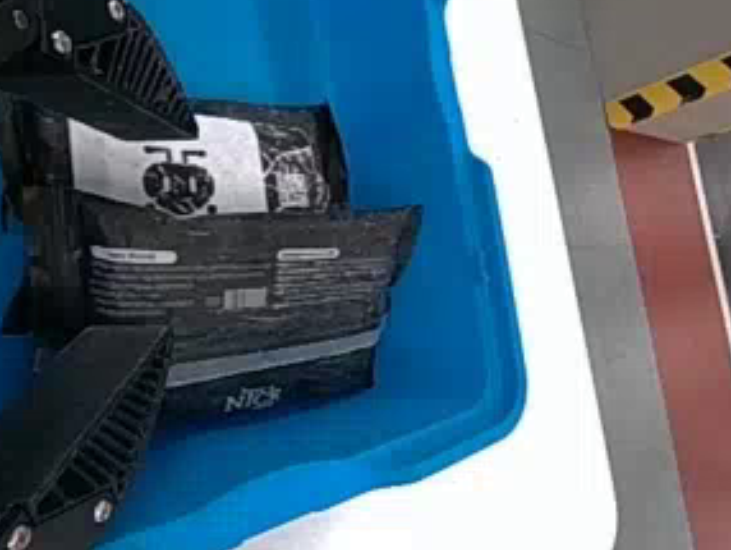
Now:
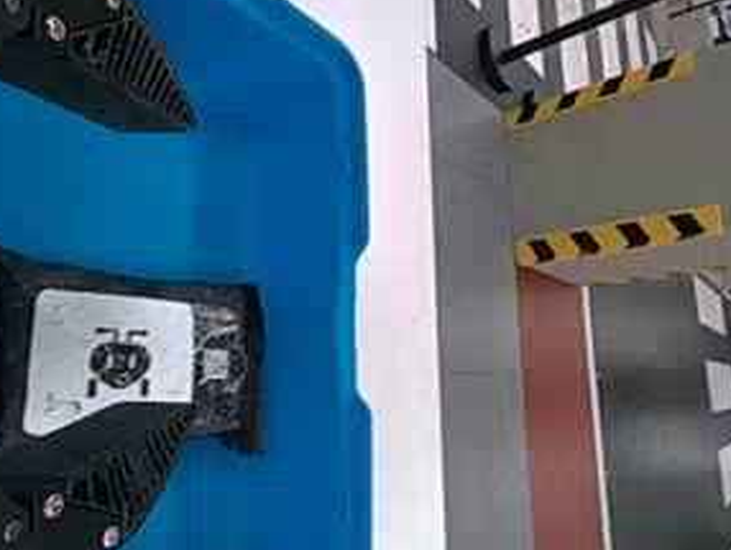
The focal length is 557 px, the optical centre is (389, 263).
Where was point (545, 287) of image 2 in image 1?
[646, 150]
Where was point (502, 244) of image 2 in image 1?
[591, 111]
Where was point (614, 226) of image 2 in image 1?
[720, 61]
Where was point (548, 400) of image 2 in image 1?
[664, 267]
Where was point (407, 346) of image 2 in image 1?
[514, 151]
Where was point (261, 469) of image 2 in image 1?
hidden
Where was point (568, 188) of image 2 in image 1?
[660, 30]
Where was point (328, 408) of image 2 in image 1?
[441, 169]
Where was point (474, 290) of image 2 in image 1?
[568, 162]
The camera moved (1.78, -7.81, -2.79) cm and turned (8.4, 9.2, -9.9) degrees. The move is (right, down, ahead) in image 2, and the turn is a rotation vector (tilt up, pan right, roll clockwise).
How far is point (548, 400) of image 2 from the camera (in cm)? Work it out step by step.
Match in image 1: (664, 267)
Lens distortion: small
Corrected for the turn = (664, 267) rotated by (-8.4, -9.2, 9.9) degrees = (553, 384)
Shift in y = 384 − 400 = -16 px
Pixels from centre = 384 − 263 = 121 px
Depth = (focal length × move down − pixels from centre × move ahead) ÷ shift = (557 × (-7.81) − 121 × (-2.79)) ÷ (-16) = (-4350.17 − (-337.59)) ÷ (-16) = -4012.58 ÷ (-16) = 250.8 cm
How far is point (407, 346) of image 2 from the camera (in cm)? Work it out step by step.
Match in image 1: (514, 151)
Lens distortion: small
Corrected for the turn = (514, 151) rotated by (-8.4, -9.2, 9.9) degrees = (431, 250)
Shift in y = 250 − 346 = -96 px
Pixels from centre = 250 − 263 = -13 px
Depth = (focal length × move down − pixels from centre × move ahead) ÷ shift = (557 × (-7.81) − (-13) × (-2.79)) ÷ (-96) = (-4350.17 − 36.27) ÷ (-96) = -4386.44 ÷ (-96) = 45.7 cm
